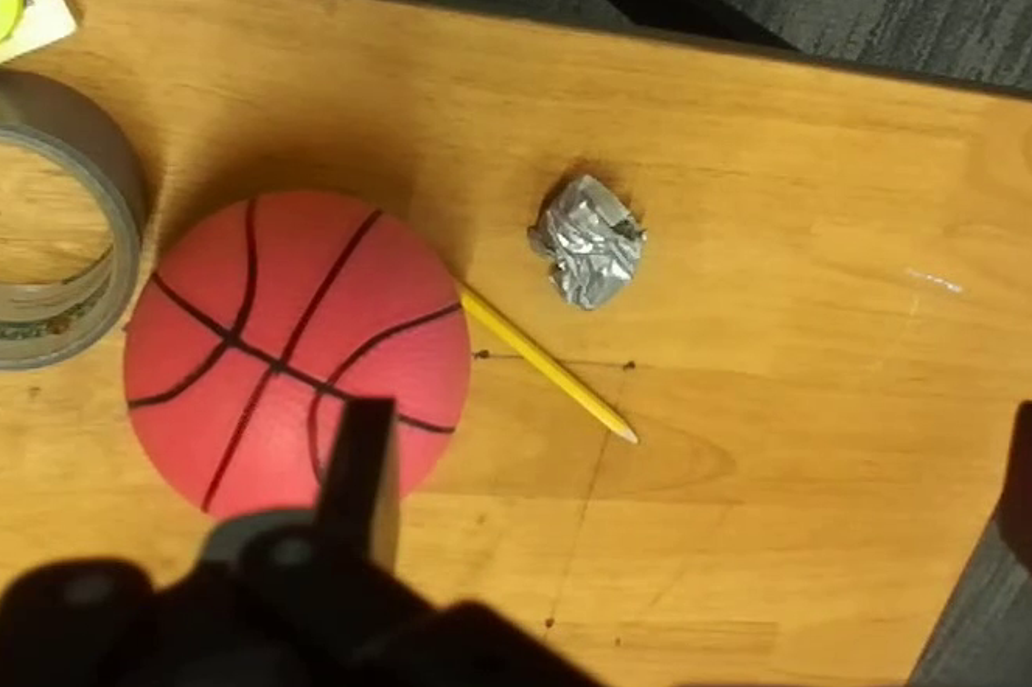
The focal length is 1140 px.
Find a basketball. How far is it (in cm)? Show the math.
Location: (292, 334)
Edges: (123, 372), (469, 330)
Size in pixels = √((469 − 123)² + (372 − 330)²) = 349 px
Actual size ≈ 11.5 cm
Depth = focal length × actual size / size in pixels = 1140 × 11.5 / 349 = 37.6 cm
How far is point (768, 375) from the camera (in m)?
0.529
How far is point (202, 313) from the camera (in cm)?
35.7
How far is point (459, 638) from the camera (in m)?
0.094
